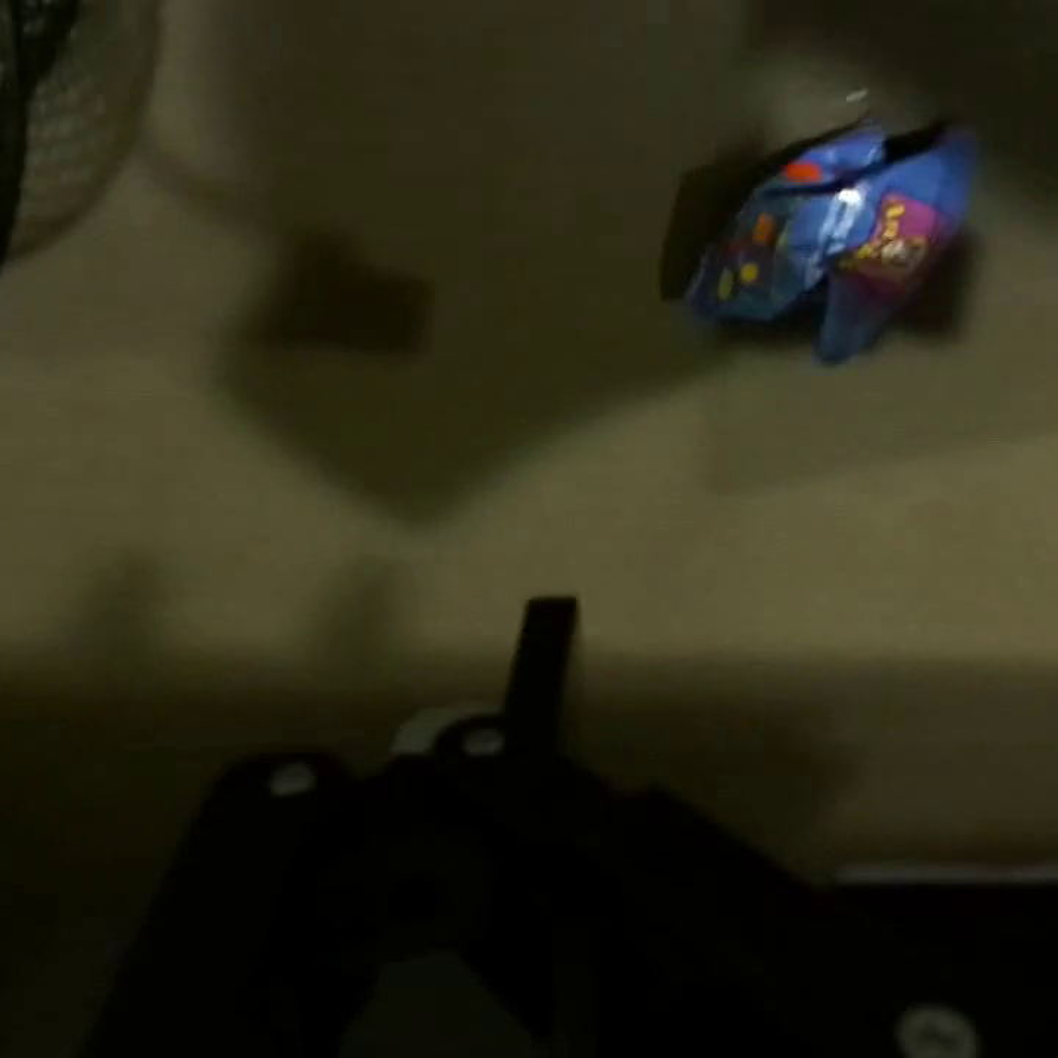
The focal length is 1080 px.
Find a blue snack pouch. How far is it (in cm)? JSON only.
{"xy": [842, 229], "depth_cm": 25.9}
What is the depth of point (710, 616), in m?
0.383
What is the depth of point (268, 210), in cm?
27.9
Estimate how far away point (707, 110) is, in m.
0.268
